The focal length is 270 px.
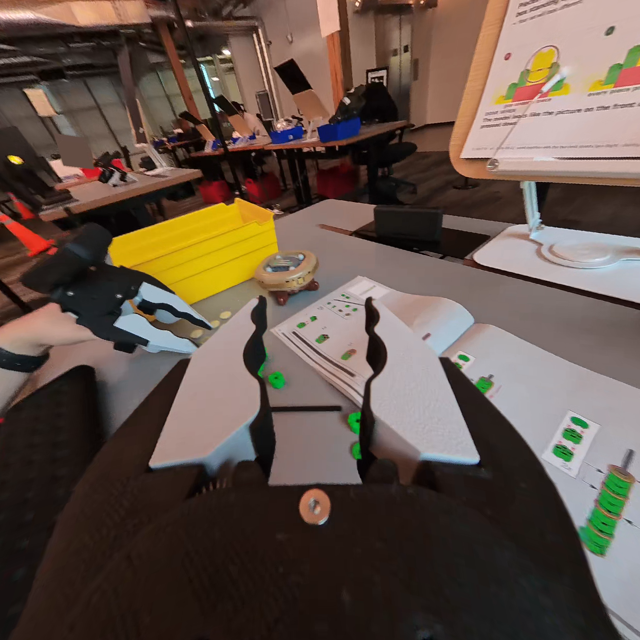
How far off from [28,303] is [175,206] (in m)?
3.031

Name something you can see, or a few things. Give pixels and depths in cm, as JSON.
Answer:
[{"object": "printed sheet", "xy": [554, 86], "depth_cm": 28.1}, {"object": "black axle", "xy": [306, 409], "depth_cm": 26.6}]

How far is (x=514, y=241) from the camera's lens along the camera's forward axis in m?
0.438

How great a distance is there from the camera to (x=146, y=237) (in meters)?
0.556

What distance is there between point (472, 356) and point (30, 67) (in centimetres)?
807.0

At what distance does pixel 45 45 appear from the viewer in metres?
4.467

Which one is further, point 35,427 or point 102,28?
point 102,28

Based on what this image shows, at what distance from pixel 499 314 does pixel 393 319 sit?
28.0 cm

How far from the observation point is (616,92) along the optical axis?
0.249m

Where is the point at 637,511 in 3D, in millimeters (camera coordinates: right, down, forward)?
(199, 120, 168)

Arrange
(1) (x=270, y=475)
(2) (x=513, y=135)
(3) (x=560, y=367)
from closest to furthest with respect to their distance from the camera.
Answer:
(1) (x=270, y=475), (3) (x=560, y=367), (2) (x=513, y=135)

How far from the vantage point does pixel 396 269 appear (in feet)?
1.453

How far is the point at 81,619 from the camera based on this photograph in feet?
0.126

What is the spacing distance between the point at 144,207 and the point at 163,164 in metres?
0.544

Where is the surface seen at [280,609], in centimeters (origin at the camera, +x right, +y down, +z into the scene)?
(-0.6, 4.2, 3.9)

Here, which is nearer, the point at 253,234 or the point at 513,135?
the point at 513,135

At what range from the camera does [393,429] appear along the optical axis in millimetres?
68

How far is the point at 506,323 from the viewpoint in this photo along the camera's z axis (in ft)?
1.012
